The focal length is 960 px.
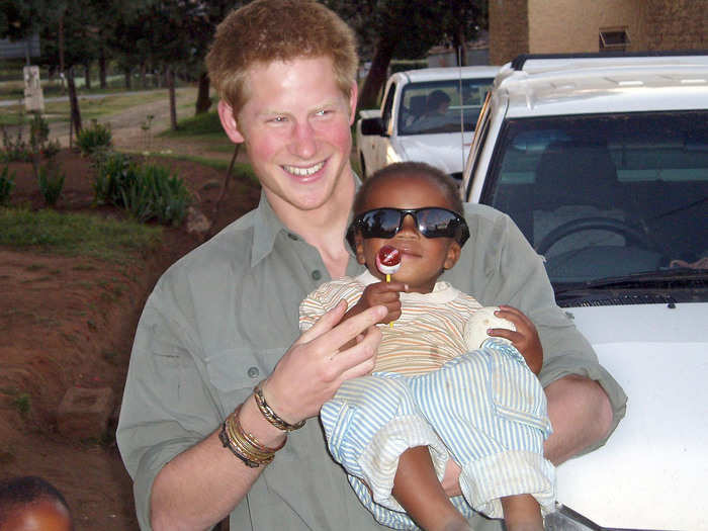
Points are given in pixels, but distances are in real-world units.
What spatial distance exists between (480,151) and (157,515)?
2.64m

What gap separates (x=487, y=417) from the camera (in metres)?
2.10

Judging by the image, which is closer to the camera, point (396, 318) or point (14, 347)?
point (396, 318)

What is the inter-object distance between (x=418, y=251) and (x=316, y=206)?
0.99ft

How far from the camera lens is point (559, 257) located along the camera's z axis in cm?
389

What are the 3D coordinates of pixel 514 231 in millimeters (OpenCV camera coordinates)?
(411, -88, 2461)

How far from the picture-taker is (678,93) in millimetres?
3994

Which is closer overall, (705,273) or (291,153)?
(291,153)

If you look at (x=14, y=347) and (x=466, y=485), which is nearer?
(x=466, y=485)

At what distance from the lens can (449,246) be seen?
93.7 inches

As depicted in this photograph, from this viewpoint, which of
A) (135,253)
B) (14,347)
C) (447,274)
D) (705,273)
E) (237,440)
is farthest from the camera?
(135,253)

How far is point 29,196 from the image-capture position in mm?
14469

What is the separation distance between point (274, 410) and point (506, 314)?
0.56 m

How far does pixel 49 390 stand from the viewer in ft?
23.3

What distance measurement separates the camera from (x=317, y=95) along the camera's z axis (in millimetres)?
2379

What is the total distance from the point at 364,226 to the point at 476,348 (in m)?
0.43

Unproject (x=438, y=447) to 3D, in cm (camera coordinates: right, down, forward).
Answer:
(19, 41, 216)

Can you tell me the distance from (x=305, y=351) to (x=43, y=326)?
655 centimetres

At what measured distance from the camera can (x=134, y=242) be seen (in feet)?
37.3

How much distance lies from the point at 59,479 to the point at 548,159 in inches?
139

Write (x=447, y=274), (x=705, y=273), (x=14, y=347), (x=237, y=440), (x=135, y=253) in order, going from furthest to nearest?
(x=135, y=253) > (x=14, y=347) > (x=705, y=273) > (x=447, y=274) > (x=237, y=440)

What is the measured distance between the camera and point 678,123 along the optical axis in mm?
3980

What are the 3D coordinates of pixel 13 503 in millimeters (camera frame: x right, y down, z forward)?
(-392, 274, 1106)
